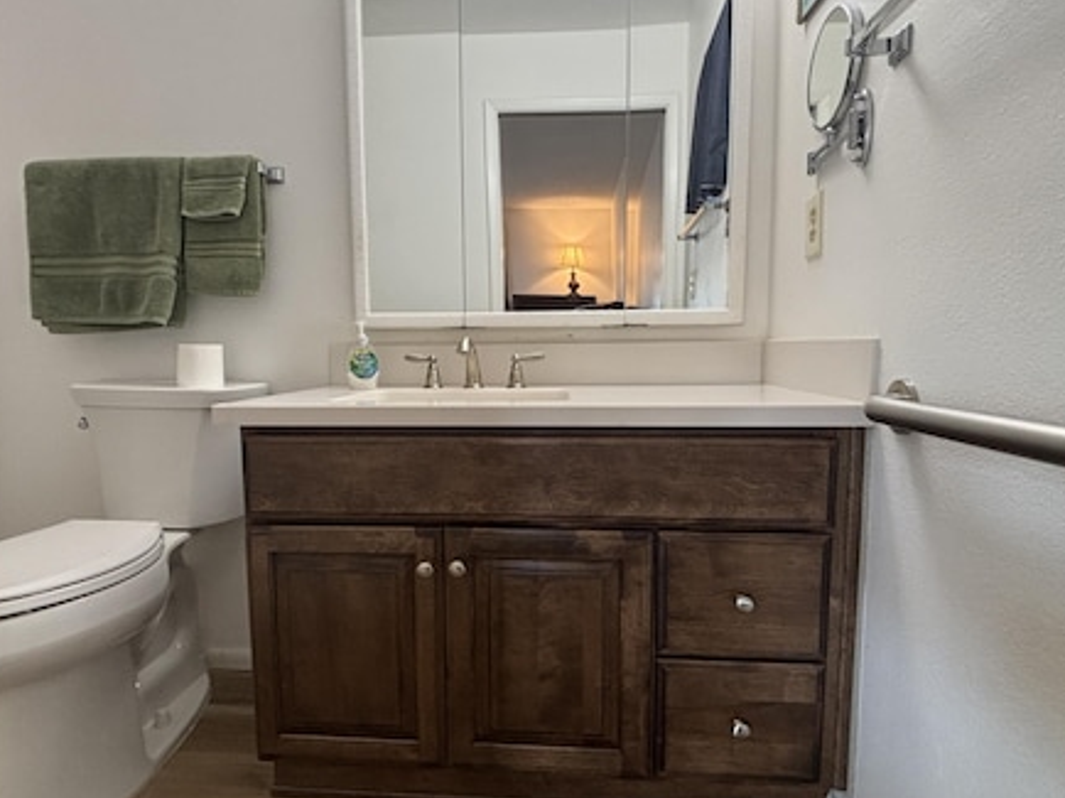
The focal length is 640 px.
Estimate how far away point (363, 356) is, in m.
1.571
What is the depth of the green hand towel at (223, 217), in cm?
159.1
